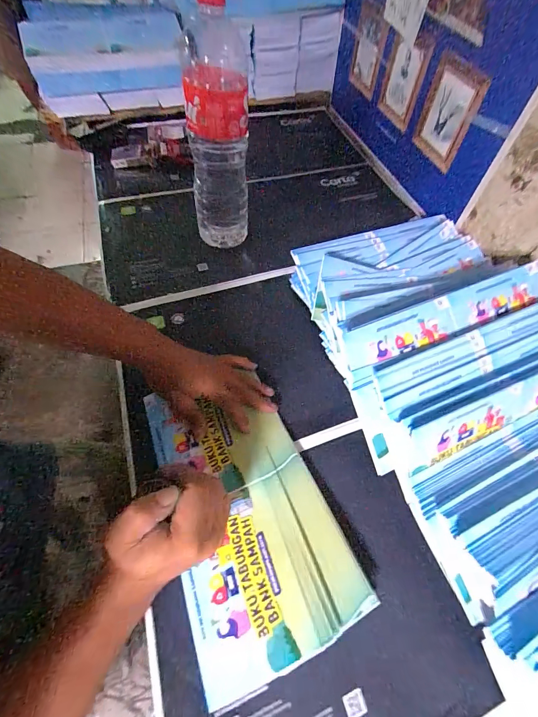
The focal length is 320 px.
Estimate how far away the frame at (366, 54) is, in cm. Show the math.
Edges: (378, 3), (359, 92)
Actual span ≈ 20.2 cm
Span in pixels = √((378 − 359)² + (92 − 3)²) = 91 px
Distance from the camera = focal length × actual span / span in pixels = 320 × 20.2 / 91 = 71.0 cm
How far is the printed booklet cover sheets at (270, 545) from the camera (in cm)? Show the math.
Edges: (150, 394), (218, 713)
Actual span ≈ 35.7 cm
Span in pixels = √((218 − 150)² + (713 − 394)²) = 326 px
Distance from the camera = focal length × actual span / span in pixels = 320 × 35.7 / 326 = 35.0 cm
